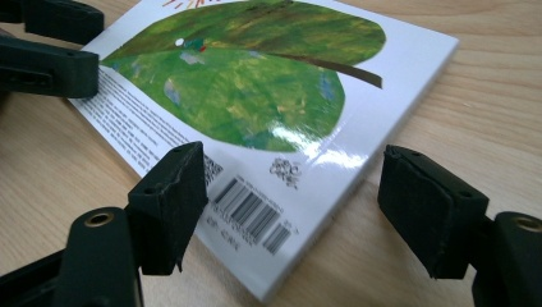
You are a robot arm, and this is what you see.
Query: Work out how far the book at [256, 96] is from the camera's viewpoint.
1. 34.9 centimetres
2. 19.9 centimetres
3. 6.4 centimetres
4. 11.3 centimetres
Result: 4
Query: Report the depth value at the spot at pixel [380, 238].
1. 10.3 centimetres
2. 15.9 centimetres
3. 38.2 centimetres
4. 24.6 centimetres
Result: 1
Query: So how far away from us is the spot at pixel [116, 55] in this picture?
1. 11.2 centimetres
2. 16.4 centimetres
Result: 2
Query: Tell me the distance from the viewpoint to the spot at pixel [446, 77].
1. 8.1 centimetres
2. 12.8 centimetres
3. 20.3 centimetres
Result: 2
